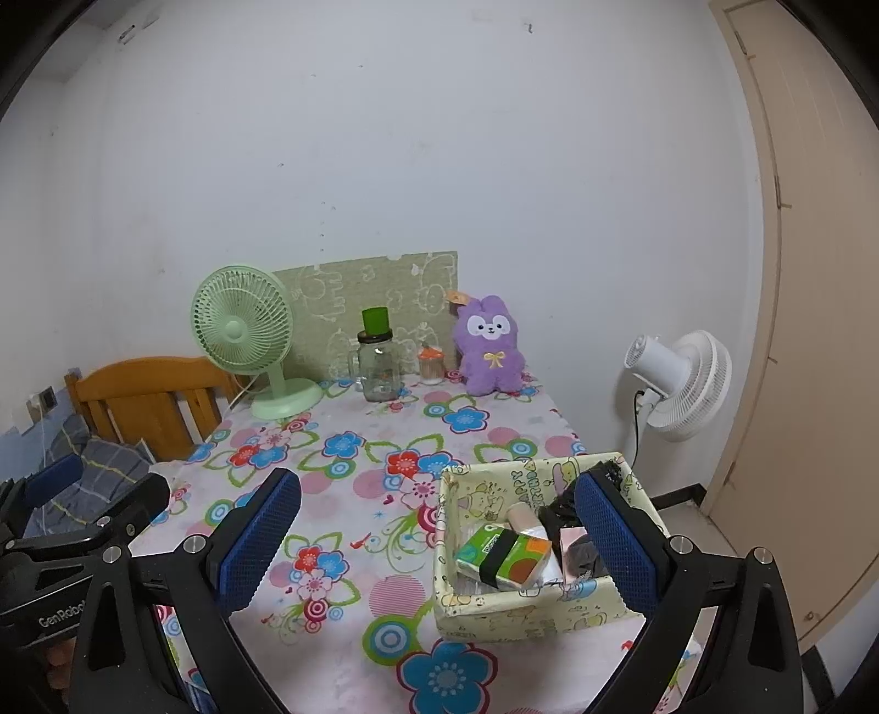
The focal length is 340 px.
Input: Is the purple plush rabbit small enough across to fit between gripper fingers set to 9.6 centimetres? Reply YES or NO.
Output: NO
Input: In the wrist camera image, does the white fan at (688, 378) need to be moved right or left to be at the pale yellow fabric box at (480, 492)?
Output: left
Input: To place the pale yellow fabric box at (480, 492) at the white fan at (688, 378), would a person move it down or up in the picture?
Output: up
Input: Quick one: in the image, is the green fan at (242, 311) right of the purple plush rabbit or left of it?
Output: left
